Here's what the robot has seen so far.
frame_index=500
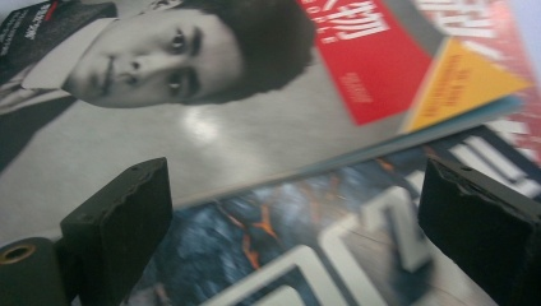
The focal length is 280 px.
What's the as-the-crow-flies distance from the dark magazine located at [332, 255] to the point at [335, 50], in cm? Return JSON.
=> {"estimate_cm": 10.8}
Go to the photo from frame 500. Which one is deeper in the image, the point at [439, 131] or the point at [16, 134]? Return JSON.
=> {"estimate": "point at [16, 134]"}
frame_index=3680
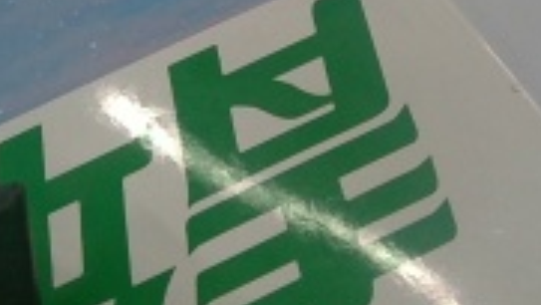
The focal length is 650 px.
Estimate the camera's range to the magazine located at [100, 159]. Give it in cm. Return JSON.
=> {"estimate_cm": 10.0}
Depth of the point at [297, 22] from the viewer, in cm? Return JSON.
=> {"estimate_cm": 10.5}
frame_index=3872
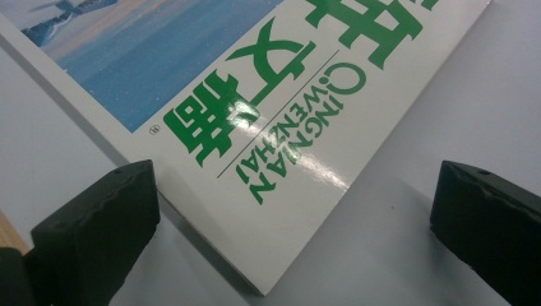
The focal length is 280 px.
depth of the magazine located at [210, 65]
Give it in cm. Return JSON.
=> {"estimate_cm": 10.8}
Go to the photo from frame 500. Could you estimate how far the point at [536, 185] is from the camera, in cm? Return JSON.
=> {"estimate_cm": 10.5}
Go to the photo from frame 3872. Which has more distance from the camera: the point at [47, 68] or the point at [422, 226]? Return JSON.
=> {"estimate": "point at [47, 68]"}
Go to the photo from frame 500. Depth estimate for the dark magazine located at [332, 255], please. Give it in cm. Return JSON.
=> {"estimate_cm": 10.0}
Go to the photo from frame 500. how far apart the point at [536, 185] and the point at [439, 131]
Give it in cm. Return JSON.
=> {"estimate_cm": 3.8}
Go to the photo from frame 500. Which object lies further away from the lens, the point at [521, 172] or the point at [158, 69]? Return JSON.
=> {"estimate": "point at [158, 69]"}
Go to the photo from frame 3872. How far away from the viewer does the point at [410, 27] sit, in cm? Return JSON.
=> {"estimate_cm": 10.9}
